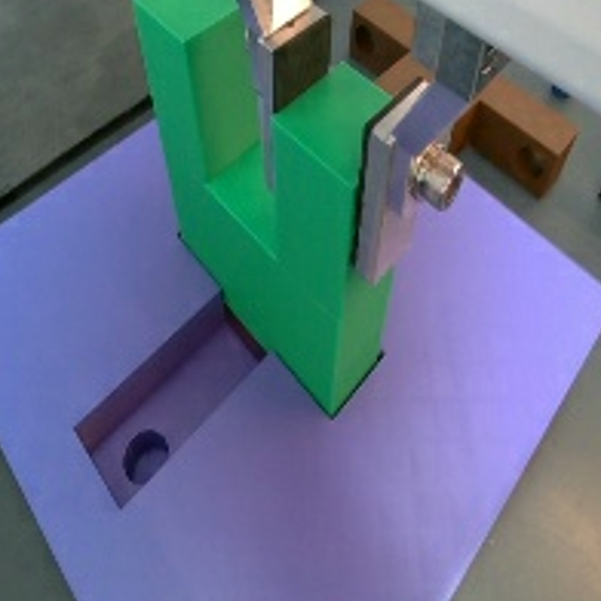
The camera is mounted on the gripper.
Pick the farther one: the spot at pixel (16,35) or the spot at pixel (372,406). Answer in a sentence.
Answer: For the spot at pixel (16,35) versus the spot at pixel (372,406), the deeper object is the spot at pixel (16,35).
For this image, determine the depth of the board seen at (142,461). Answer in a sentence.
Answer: The camera sees the board seen at (142,461) at a depth of 21.2 centimetres.
